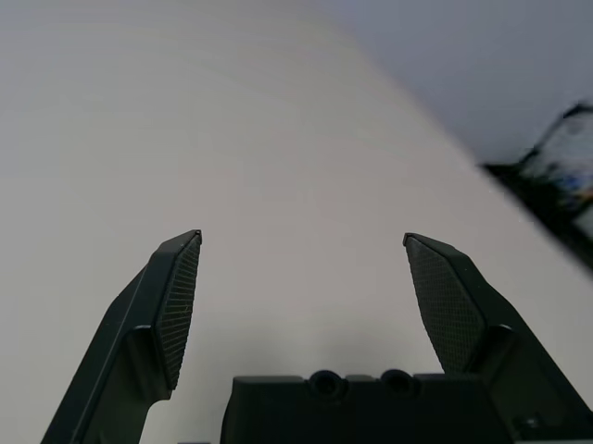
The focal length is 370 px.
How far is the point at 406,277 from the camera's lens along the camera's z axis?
0.350m
